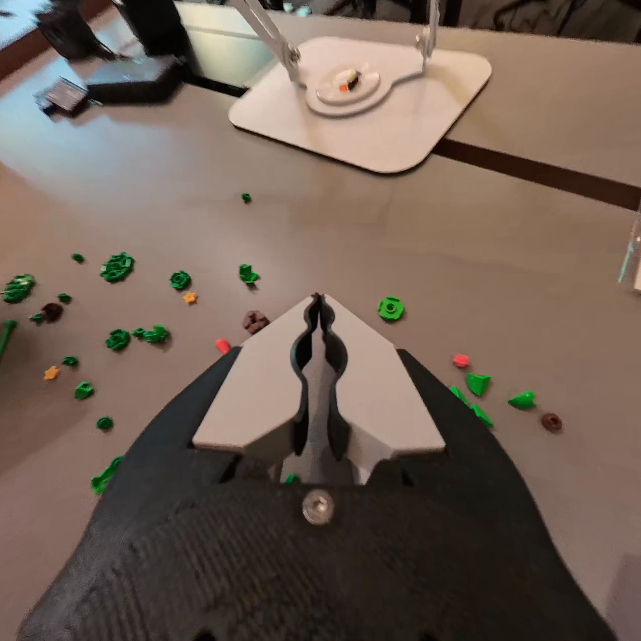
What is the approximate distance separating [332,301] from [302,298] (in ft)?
0.22

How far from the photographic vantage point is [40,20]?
1.402ft

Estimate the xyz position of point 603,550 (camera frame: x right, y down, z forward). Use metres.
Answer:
(0.116, 0.094, 0.110)

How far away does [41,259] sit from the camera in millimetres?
262

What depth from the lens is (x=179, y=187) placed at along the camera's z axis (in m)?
0.27

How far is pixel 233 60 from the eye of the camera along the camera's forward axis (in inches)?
13.98

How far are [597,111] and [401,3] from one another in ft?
7.11

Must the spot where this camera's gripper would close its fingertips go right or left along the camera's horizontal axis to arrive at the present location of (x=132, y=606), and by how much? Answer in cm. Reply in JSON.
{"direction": "left", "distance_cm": 2.7}

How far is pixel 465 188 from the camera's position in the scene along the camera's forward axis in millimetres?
200

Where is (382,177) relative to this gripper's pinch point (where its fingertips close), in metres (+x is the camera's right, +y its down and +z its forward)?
(0.050, -0.103, 0.068)

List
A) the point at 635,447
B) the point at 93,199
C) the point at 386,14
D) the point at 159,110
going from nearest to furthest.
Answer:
the point at 635,447, the point at 93,199, the point at 159,110, the point at 386,14

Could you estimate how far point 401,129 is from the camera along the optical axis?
0.23m

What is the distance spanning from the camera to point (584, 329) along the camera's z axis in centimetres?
14.6

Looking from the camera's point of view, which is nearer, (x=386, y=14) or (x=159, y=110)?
(x=159, y=110)

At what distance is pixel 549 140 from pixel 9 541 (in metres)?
0.45

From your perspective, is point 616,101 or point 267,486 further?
point 616,101

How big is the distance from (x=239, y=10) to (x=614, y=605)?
41.3 cm

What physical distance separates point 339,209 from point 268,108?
170mm

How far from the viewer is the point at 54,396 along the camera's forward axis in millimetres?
194

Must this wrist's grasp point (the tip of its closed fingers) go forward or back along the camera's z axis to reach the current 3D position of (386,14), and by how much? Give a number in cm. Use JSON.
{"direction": "forward", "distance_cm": 154.1}

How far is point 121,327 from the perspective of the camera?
0.21m

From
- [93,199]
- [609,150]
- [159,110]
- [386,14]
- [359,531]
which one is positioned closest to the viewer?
[359,531]

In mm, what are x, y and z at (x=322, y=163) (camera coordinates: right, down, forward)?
(2, -141, 242)

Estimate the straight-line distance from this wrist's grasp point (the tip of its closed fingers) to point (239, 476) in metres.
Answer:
0.11

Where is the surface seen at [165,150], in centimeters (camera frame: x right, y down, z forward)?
(-17.3, -18.9, 29.9)

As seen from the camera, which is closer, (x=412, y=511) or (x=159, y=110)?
(x=412, y=511)

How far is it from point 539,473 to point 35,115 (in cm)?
71.2
